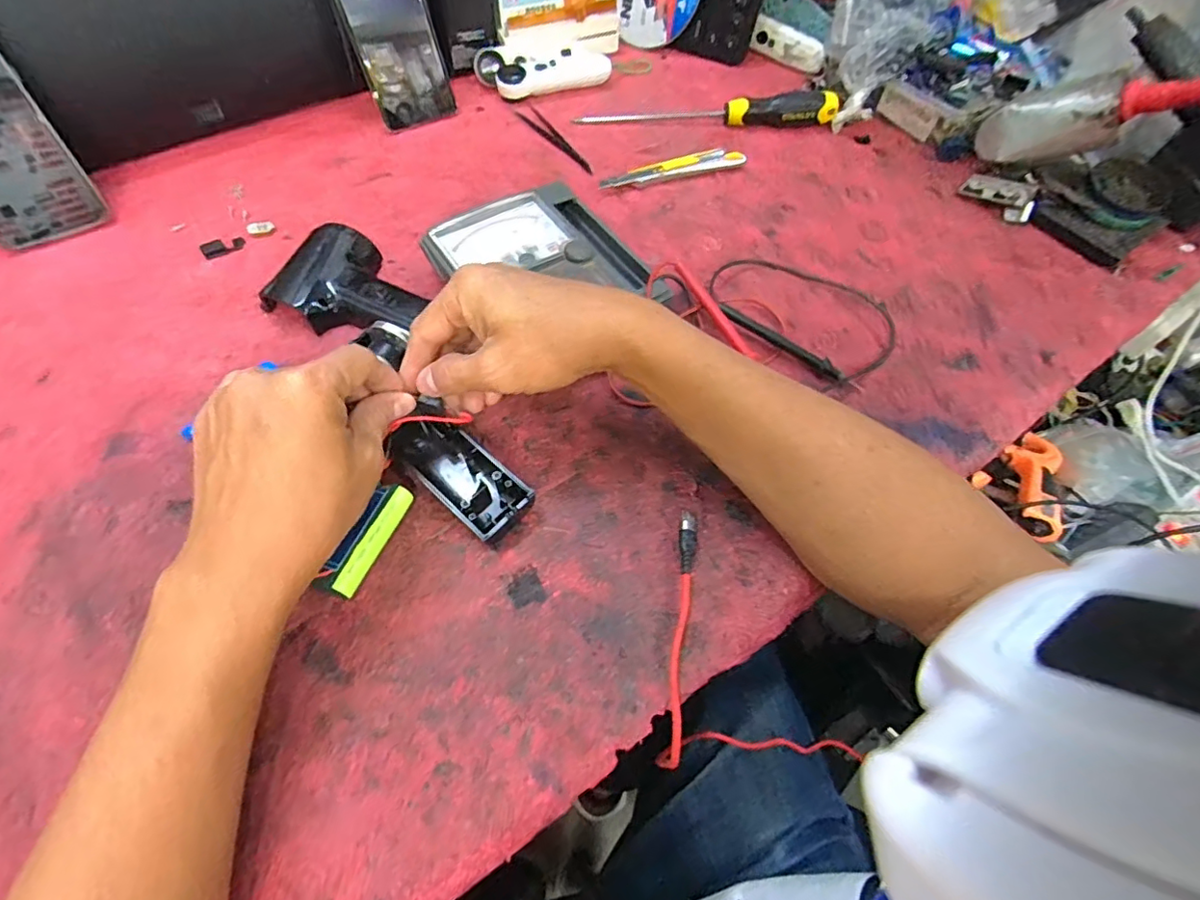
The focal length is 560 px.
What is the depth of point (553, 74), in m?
0.55
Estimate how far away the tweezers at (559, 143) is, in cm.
52.3
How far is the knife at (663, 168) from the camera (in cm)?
49.4
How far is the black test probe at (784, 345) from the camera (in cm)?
39.2
